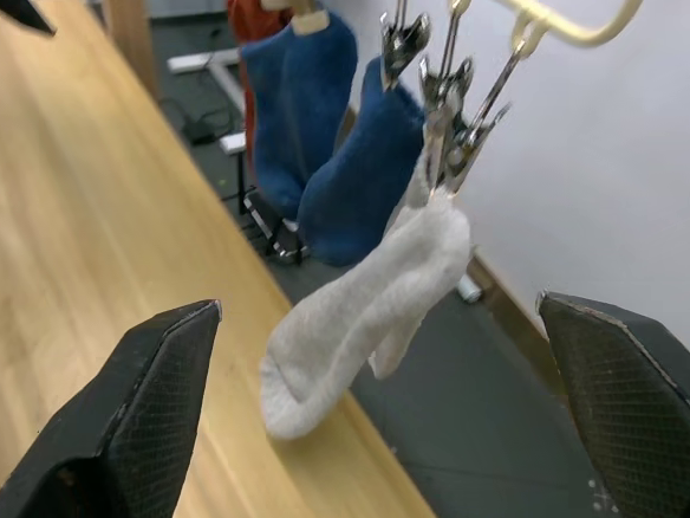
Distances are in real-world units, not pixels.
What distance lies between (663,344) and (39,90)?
0.58 meters

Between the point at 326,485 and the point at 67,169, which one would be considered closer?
the point at 326,485

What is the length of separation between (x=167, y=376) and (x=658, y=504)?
0.08 meters

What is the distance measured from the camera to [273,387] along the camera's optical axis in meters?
0.31

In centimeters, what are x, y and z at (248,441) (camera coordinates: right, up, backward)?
(-6.3, -11.9, -29.9)

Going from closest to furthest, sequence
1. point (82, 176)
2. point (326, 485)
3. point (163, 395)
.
point (163, 395)
point (326, 485)
point (82, 176)

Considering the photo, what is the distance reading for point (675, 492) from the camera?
2.52 inches

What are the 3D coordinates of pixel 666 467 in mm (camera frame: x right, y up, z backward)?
(46, -30, -65)

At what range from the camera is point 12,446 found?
0.912 ft

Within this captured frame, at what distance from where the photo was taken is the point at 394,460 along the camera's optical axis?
30.9cm

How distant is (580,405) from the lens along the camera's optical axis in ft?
0.29

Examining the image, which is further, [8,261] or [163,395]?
[8,261]

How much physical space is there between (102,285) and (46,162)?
0.15 metres

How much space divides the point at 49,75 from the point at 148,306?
0.33m

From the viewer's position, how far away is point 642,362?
70 mm

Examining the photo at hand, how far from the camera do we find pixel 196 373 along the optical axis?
9.0cm

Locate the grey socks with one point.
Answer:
(353, 322)

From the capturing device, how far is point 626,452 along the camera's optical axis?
74 mm
